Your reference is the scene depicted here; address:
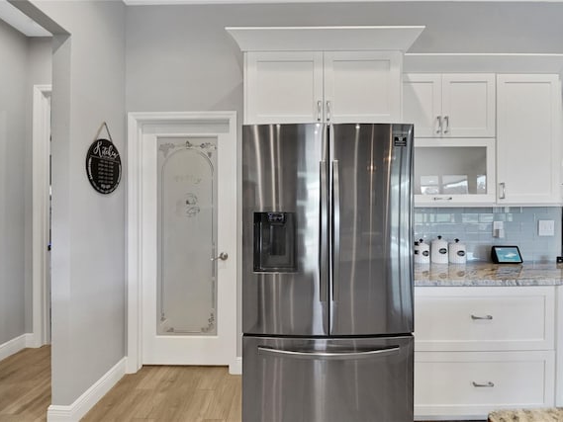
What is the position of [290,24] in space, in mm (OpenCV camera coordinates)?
(77, -1518, 2612)

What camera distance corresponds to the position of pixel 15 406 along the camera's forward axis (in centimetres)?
225

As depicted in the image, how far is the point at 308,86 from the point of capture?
6.89ft

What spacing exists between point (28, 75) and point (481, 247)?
4286 mm

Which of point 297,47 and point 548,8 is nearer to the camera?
point 297,47

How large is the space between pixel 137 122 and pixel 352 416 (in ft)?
8.51

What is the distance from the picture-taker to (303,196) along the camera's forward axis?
5.60 feet

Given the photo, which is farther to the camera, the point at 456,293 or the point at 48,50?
the point at 48,50

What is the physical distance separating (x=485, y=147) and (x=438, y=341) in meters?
1.41

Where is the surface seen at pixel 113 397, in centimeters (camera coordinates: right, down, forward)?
(-119, 133, 235)

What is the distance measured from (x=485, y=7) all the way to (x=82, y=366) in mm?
3992

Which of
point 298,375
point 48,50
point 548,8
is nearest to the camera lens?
point 298,375

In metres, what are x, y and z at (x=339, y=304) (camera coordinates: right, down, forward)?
(0.32, 0.50, 1.71)

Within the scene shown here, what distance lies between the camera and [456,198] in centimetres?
228

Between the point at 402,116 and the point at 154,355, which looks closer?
the point at 402,116

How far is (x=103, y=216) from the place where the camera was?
7.87 feet

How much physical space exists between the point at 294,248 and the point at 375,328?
2.02 ft

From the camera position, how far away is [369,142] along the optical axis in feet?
5.54

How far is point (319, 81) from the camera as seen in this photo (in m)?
2.09

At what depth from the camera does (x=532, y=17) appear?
2524mm

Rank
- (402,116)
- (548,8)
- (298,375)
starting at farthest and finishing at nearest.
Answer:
1. (548,8)
2. (402,116)
3. (298,375)

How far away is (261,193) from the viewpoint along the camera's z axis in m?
1.73

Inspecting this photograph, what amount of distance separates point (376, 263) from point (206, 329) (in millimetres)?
1725
